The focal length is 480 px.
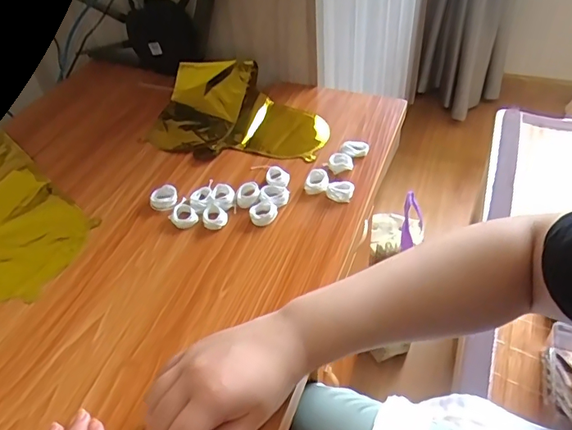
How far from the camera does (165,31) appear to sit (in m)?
0.727

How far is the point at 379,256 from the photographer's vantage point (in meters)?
1.337

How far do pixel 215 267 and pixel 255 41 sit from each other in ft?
1.259

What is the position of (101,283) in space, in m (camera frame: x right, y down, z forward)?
(-0.187, 0.069, 0.481)

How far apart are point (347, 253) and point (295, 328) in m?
0.152

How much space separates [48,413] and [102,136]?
0.390 meters

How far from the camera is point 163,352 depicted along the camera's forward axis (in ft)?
1.378

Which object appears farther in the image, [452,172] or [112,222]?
[452,172]

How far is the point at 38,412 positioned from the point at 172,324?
0.411 ft

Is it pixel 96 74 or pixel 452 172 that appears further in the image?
pixel 452 172

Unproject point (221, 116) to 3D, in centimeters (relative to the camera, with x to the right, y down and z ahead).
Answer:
(-9.0, -13.8, 67.0)

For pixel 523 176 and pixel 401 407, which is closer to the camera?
pixel 401 407

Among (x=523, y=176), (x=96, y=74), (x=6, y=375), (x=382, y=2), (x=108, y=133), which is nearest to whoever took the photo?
(x=6, y=375)

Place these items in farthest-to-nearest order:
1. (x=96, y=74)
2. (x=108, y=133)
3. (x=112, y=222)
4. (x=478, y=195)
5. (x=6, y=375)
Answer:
1. (x=478, y=195)
2. (x=96, y=74)
3. (x=108, y=133)
4. (x=112, y=222)
5. (x=6, y=375)

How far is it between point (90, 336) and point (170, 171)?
0.764 ft

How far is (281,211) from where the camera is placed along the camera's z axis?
539mm

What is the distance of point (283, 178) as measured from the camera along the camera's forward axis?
1.864 ft

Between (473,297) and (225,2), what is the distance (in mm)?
526

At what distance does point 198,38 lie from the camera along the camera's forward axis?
716 millimetres

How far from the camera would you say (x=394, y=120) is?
25.68 inches

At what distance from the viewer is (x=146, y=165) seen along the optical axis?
24.01 inches

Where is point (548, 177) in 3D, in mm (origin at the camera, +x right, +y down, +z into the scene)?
(655, -93, 1189)

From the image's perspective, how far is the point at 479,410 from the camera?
0.681 m
